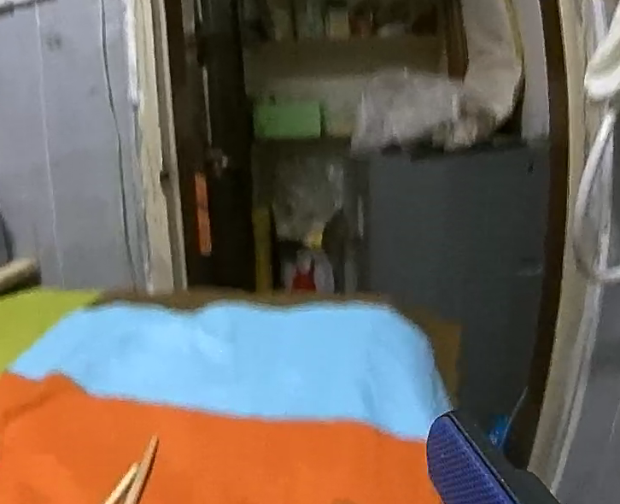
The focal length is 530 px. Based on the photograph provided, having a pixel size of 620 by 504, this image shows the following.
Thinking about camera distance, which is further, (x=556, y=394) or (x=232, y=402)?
(x=556, y=394)

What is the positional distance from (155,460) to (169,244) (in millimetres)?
560

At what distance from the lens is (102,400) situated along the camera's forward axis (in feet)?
1.21

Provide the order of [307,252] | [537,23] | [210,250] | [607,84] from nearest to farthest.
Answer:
[607,84] → [537,23] → [210,250] → [307,252]

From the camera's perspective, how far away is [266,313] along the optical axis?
1.674 ft

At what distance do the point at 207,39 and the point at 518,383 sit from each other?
4.296 ft

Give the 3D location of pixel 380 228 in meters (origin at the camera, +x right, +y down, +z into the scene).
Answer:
(0.156, -0.051, 1.151)

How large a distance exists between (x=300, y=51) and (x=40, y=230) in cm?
143.6

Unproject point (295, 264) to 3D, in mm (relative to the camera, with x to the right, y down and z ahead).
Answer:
(-54, 47, 2018)

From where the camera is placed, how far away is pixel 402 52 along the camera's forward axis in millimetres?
1950

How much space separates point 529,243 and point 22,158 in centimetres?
108.7

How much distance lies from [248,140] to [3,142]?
38.86 inches

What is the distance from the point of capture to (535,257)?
117.7 cm

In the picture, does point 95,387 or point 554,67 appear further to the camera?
point 554,67

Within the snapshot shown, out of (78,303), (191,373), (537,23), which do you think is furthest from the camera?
(537,23)

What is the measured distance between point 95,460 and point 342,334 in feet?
0.79

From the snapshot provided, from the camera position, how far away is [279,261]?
2042 millimetres

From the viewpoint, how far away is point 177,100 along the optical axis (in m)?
0.84

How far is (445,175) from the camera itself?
1.13 metres

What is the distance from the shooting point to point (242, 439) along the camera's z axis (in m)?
0.33

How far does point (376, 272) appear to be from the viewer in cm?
117.6

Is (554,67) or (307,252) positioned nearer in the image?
(554,67)

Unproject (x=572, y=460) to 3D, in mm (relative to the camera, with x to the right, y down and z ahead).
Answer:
(521, 383, 860)
